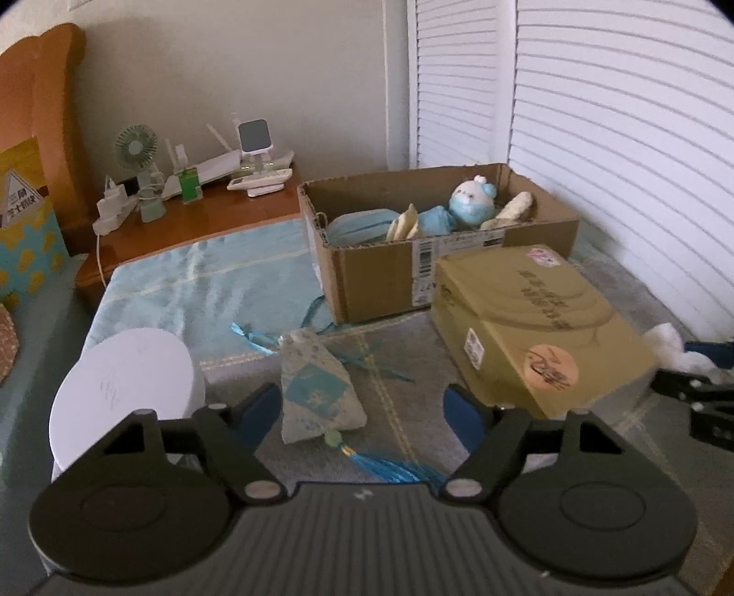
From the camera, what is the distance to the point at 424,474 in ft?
0.54

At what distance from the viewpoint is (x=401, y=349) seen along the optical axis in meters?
0.24

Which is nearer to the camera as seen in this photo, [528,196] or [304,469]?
[304,469]

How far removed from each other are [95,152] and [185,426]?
3.173 ft

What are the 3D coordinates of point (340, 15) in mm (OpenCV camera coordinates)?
(-58, -746, 631)

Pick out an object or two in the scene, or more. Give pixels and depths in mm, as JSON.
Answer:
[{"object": "blue plush toy", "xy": [470, 206], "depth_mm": 312}, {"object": "open cardboard box", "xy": [376, 280], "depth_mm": 232}, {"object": "small patterned sachet", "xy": [317, 394], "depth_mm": 189}, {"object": "blue tassel", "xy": [395, 468], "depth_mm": 167}]

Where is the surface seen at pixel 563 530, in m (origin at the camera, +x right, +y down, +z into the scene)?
(0.035, 0.039, 0.042)

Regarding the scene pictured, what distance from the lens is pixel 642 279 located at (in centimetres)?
29.0

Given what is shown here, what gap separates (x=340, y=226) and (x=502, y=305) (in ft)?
0.54

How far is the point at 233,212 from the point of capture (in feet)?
1.89

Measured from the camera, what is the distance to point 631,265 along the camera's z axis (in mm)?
301

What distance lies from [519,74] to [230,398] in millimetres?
536

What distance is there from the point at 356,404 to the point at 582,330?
0.13 meters

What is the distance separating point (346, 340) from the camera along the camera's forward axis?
9.72 inches

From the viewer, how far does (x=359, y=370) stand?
0.741 ft

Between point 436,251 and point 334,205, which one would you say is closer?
point 436,251

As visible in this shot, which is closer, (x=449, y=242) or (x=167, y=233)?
(x=449, y=242)

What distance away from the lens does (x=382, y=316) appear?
25.6 centimetres
